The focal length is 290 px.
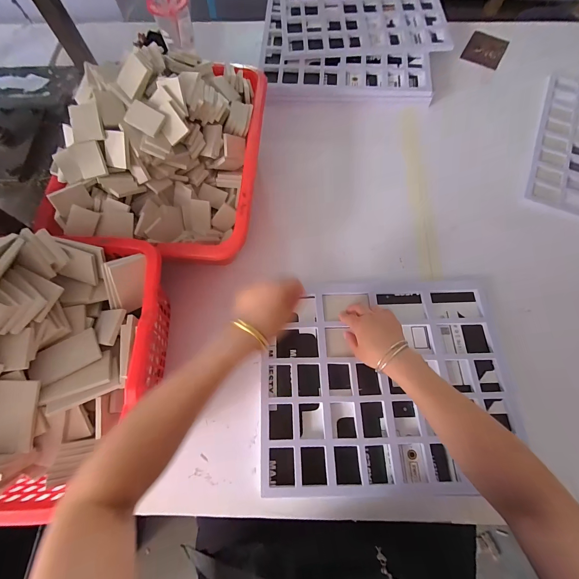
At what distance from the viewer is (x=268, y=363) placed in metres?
0.515

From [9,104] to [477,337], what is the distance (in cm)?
110.1

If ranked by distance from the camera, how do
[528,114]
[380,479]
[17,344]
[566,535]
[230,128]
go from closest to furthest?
[566,535] → [17,344] → [380,479] → [230,128] → [528,114]

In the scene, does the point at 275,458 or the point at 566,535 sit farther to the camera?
the point at 275,458

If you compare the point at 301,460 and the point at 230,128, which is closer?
the point at 301,460

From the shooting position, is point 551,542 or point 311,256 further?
point 311,256

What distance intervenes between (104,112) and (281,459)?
622 mm

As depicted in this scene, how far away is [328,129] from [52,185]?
572 mm

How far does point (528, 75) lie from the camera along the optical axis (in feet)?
2.471

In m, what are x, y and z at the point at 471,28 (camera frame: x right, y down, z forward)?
(0.498, -0.712, 0.802)

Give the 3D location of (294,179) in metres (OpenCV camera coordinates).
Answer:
(0.013, -0.260, 0.686)

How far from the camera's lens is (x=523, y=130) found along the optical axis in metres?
0.705

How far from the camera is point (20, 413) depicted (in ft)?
1.190

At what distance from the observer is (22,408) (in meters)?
0.363

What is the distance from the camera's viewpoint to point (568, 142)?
26.10 inches

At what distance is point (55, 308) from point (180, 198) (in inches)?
10.99

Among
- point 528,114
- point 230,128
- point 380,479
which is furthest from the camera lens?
point 528,114

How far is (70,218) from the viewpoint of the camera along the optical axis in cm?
46.7

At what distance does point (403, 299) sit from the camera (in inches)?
22.14

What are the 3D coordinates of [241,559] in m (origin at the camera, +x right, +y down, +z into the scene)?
(-0.072, 0.411, 0.432)

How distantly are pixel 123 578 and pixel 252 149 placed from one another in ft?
1.899

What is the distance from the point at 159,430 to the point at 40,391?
0.745ft

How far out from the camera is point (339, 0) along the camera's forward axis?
777 mm
